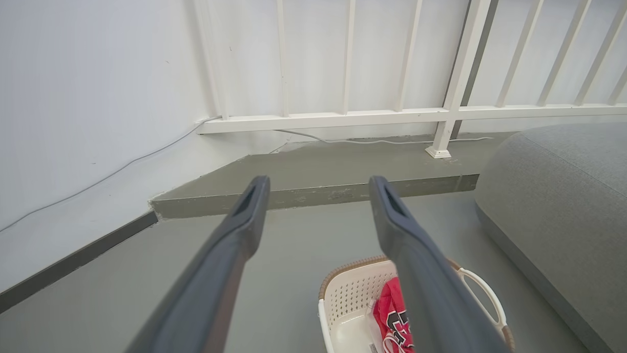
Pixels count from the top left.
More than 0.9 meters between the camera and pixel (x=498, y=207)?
no
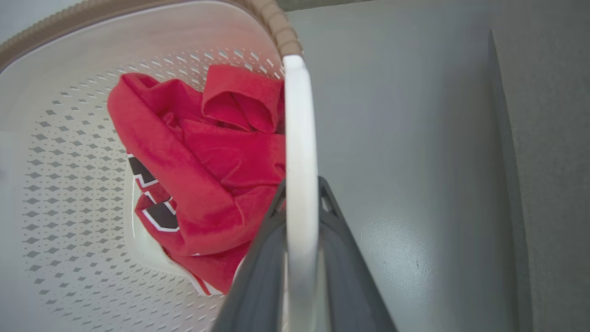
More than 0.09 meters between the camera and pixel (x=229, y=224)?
yes
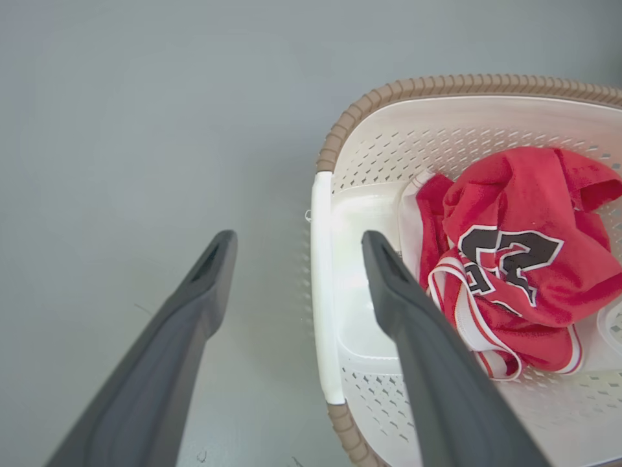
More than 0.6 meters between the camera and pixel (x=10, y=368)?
no
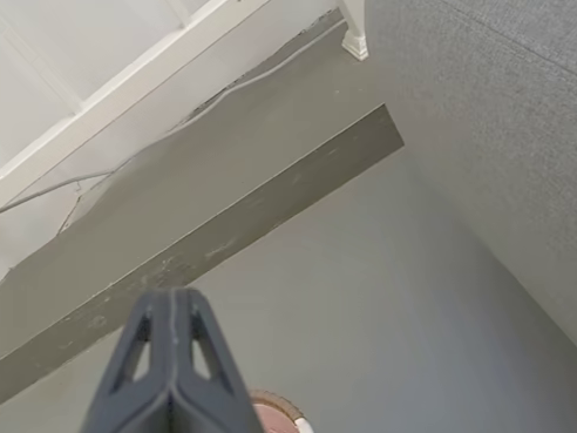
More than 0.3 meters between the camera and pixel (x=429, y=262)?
yes
